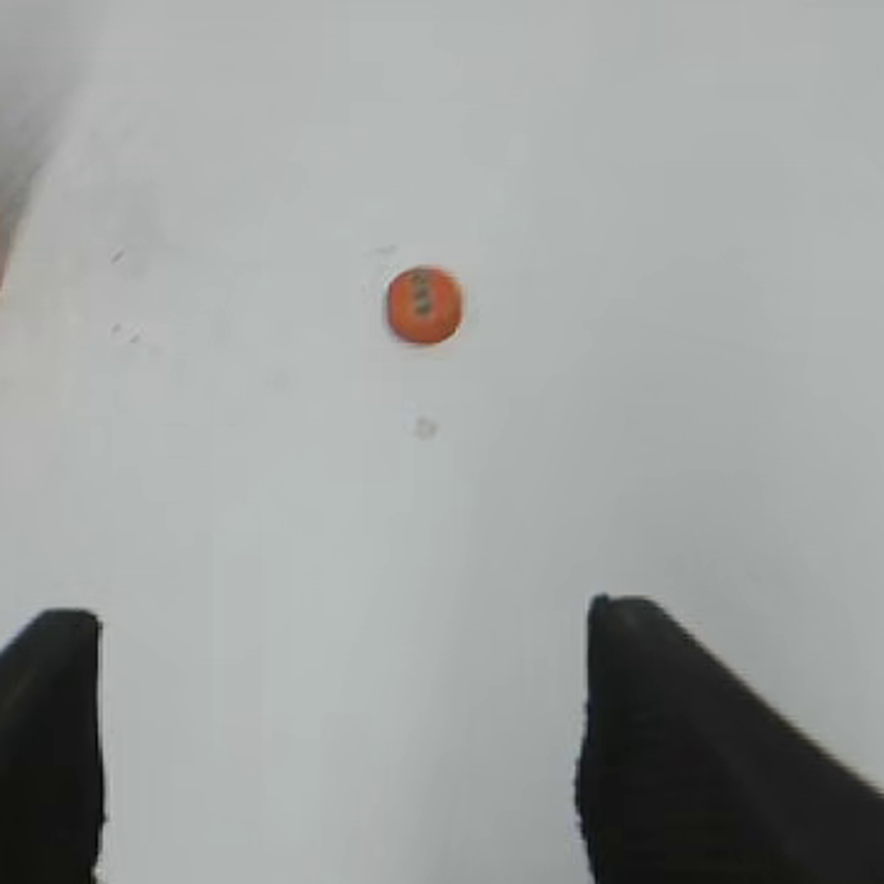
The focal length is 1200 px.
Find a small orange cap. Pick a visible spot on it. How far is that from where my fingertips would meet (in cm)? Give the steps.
Where the fingertips would meet: at (343, 699), depth: about 12.1 cm
Small orange cap: at (424, 297), depth: about 45.8 cm
Forward = object depth - fingertip depth = 45.8 - 12.1 = 33.7 cm
Right of the fingertips: about 2.8 cm
Down from the fingertips: about -8.3 cm
Total distance = sqrt(forward^2 + right^2 + down^2) = sqrt(33.7^2 + 2.8^2 + (-8.3)^2) = 34.8 cm
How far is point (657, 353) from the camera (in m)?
0.451
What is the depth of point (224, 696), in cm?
39.4
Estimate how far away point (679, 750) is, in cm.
9.1
